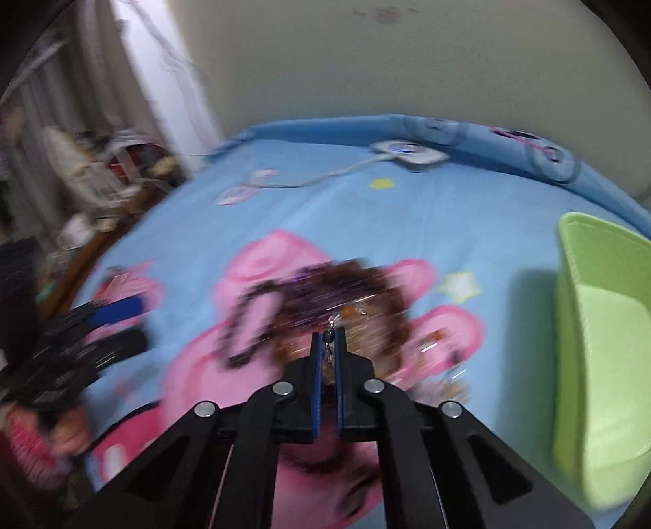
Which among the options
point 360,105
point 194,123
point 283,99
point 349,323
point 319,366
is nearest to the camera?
point 319,366

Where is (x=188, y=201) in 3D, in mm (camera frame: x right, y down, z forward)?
(-248, -137, 383)

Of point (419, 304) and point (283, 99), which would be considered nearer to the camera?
point (419, 304)

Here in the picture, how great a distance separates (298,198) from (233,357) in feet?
0.619

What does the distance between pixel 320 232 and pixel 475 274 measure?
0.452ft

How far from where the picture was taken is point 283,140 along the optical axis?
45.0 centimetres

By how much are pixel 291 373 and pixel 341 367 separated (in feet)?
0.062

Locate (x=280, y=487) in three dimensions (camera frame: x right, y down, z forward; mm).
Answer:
(-26, 114, 98)

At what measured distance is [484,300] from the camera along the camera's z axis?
141 millimetres

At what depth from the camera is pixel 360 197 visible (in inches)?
9.84

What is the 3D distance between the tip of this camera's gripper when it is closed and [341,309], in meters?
0.029

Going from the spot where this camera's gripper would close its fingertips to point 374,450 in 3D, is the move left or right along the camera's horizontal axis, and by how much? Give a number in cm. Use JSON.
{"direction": "right", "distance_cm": 2.3}

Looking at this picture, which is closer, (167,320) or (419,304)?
(419,304)

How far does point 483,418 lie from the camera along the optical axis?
0.318 feet

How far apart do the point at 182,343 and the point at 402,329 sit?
175 millimetres

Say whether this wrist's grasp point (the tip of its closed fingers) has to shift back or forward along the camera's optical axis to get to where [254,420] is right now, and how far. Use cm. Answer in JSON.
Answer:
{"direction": "back", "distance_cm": 6.9}

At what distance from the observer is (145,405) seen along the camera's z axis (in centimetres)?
14.7

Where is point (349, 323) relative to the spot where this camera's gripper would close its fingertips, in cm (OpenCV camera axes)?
(1.2, -1.0, 1.5)

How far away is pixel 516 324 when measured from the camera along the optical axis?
0.402ft

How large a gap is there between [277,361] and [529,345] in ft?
0.525

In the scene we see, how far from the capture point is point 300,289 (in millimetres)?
170

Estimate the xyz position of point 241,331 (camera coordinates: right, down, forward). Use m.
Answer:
(-0.065, 0.040, 0.176)

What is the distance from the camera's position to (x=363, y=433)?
0.064 m

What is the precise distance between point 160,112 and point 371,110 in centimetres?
55.4

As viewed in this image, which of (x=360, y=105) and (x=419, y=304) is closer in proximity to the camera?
(x=419, y=304)

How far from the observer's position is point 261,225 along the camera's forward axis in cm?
26.0

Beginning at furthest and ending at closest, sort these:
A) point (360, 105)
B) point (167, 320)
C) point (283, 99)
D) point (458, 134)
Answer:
point (283, 99)
point (360, 105)
point (458, 134)
point (167, 320)
